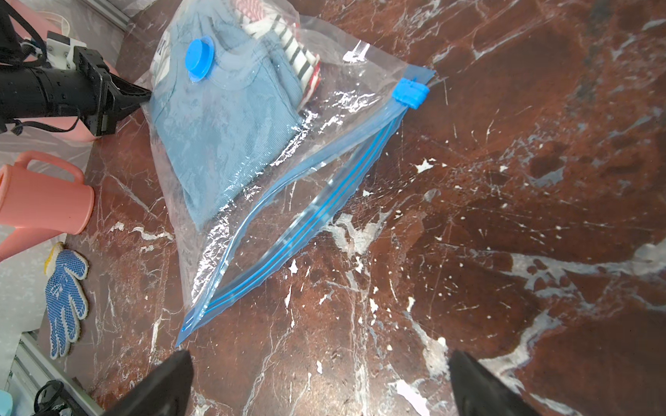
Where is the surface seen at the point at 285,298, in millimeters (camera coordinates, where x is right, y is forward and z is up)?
(-46, 243, -80)

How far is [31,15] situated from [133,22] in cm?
21.8

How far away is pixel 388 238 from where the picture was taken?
0.213 metres

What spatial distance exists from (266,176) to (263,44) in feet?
0.422

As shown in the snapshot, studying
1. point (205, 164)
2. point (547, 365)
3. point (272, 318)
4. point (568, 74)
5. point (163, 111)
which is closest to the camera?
point (547, 365)

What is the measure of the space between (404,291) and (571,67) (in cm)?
18.0

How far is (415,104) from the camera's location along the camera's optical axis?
0.206 meters

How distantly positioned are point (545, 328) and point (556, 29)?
18.8 cm

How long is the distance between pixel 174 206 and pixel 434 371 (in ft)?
1.159

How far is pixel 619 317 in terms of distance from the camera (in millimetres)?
149

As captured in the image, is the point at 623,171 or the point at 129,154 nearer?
the point at 623,171

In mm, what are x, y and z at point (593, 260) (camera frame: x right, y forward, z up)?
(149, 159, -28)

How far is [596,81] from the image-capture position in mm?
178

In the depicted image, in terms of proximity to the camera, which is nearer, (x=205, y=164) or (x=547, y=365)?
(x=547, y=365)

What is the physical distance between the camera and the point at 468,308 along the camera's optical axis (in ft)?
0.588

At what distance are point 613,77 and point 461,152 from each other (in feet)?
0.294

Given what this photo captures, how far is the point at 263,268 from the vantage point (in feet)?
0.858

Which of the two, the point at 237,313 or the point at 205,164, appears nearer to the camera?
the point at 237,313

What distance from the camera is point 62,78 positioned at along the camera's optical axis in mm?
321

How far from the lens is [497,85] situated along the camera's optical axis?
204 millimetres

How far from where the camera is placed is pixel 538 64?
19.6 centimetres

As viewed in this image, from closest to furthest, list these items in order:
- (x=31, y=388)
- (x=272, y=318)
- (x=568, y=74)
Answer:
(x=568, y=74), (x=272, y=318), (x=31, y=388)

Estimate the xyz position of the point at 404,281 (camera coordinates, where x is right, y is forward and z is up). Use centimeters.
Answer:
(5.3, 20.1, -5.2)
